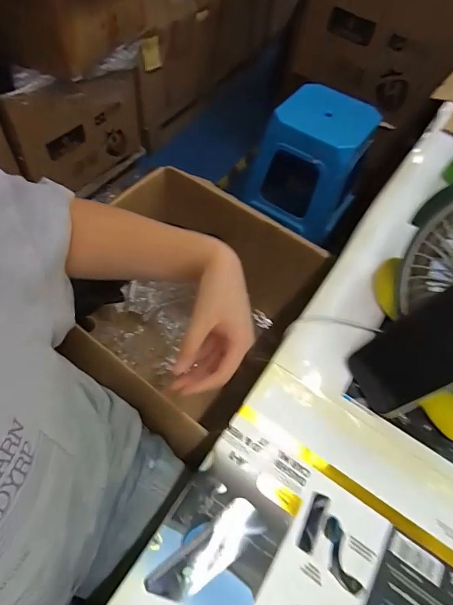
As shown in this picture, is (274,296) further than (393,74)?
No

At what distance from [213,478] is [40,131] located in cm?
121.4

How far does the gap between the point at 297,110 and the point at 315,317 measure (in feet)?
3.219

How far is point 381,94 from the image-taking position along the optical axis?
4.268ft

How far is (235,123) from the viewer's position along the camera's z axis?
5.626 feet

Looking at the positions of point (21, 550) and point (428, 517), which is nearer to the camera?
point (21, 550)

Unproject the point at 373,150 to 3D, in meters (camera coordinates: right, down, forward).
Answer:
(0.514, -0.545, 1.389)

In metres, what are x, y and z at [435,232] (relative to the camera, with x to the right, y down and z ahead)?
(0.218, -0.074, 0.417)

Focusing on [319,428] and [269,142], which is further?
[269,142]

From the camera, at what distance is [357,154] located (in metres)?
1.166

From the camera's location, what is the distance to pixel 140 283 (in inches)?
31.58

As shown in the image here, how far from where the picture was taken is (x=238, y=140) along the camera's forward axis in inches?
67.79

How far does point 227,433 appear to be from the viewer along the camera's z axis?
380mm

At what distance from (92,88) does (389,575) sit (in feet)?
4.726

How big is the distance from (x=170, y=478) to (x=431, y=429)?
303 millimetres

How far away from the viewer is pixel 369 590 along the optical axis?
1.080 ft

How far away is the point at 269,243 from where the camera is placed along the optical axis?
729 millimetres

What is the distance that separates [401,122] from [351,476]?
1.289 metres

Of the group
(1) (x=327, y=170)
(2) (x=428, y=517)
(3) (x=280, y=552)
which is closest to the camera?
(3) (x=280, y=552)

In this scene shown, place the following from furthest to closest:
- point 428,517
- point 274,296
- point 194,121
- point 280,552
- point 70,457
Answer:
1. point 194,121
2. point 274,296
3. point 428,517
4. point 280,552
5. point 70,457

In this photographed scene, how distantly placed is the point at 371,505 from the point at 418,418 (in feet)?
0.371

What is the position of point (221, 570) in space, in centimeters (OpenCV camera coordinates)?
(-0.7, 23.3, 31.6)

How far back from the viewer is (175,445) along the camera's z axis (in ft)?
1.670
